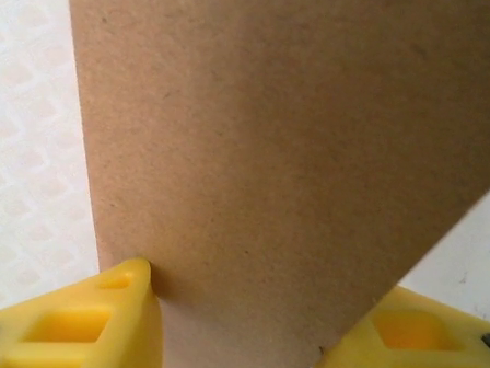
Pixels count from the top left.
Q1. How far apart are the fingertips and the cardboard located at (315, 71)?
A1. 62 mm.

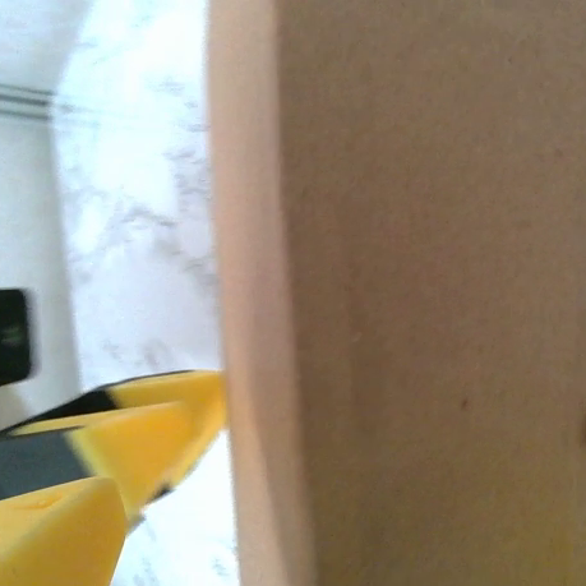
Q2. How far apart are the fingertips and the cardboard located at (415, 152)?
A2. 64 mm.

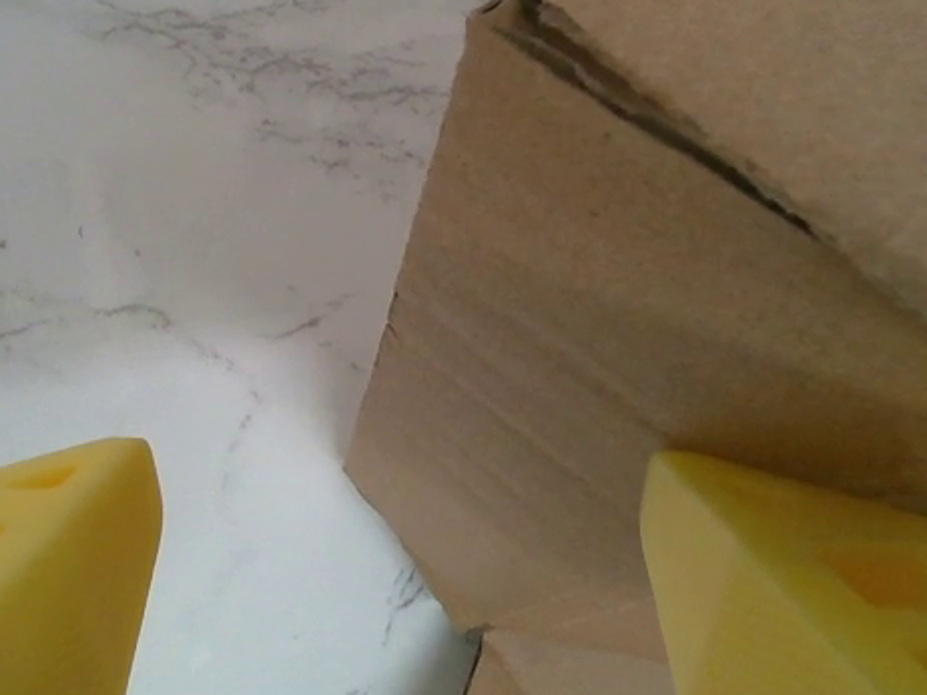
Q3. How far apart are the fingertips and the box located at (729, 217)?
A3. 50 mm.

